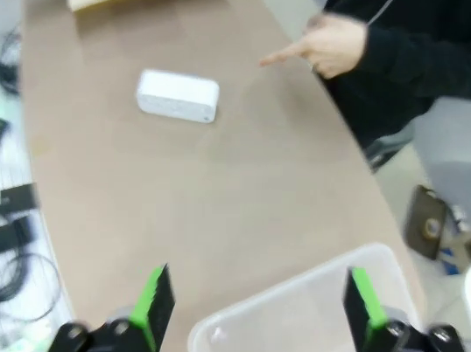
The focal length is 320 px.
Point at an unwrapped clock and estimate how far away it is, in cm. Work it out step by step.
Location: (178, 96)
Endpoints: (136, 89), (217, 102)
Apparent span = √((217 - 136)² + (102 - 89)²) = 82 px
Physical span ≈ 13.7 cm
Distance from the camera = focal length × physical span / apparent span = 320 × 13.7 / 82 = 53.5 cm
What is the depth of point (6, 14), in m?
1.220
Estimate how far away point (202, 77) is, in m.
0.602
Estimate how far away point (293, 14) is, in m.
1.922
